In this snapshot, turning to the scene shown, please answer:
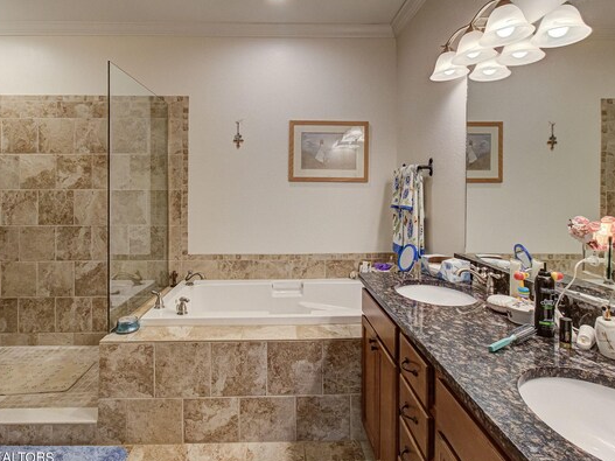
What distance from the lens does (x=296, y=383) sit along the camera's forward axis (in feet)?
6.48

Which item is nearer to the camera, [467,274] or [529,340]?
[529,340]

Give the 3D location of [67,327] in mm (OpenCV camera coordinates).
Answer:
(-1966, 797, 3061)

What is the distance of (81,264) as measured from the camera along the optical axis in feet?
10.1

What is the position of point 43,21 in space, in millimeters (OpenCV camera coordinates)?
(-2069, -1642, 2977)

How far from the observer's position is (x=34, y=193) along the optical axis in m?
3.04

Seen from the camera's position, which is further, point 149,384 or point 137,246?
point 137,246

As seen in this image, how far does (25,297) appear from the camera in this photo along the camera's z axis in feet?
10.0

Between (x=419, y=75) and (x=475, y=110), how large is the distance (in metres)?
0.88

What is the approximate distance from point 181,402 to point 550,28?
2.34m

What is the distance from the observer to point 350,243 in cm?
312

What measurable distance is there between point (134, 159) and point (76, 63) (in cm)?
124

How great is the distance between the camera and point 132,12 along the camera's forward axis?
9.29 ft

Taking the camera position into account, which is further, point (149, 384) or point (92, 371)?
point (92, 371)

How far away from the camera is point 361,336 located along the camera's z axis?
201cm

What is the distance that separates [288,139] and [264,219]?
0.71m

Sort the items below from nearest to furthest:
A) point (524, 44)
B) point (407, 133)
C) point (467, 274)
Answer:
point (524, 44) → point (467, 274) → point (407, 133)

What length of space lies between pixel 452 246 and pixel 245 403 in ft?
4.81

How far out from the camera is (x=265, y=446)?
196 centimetres

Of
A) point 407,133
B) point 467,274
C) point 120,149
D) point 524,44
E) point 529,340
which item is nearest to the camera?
point 529,340

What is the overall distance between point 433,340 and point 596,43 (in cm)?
105

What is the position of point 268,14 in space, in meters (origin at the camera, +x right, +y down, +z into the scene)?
(-0.29, -1.65, 2.82)

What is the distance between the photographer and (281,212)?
309cm
